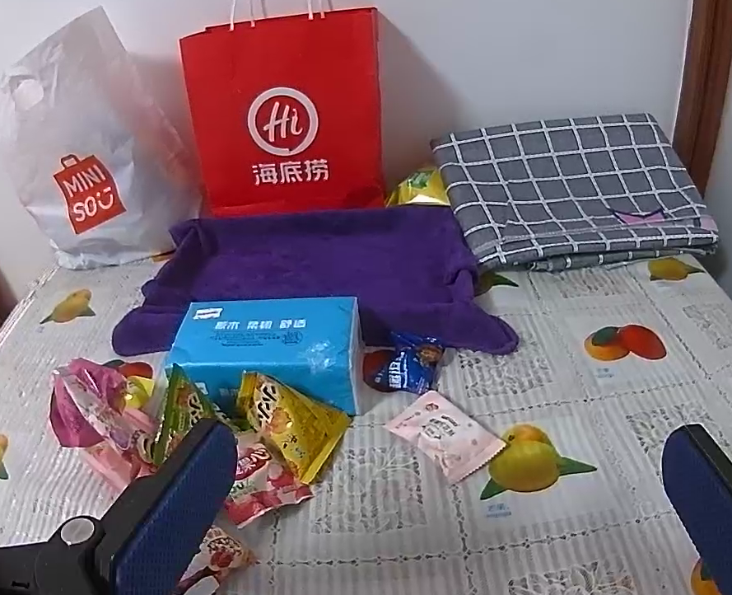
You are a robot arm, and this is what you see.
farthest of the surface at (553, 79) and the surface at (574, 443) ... the surface at (553, 79)
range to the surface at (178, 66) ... 63 cm
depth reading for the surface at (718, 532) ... 7 cm
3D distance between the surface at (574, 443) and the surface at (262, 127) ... 47 cm
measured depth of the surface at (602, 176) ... 60 cm
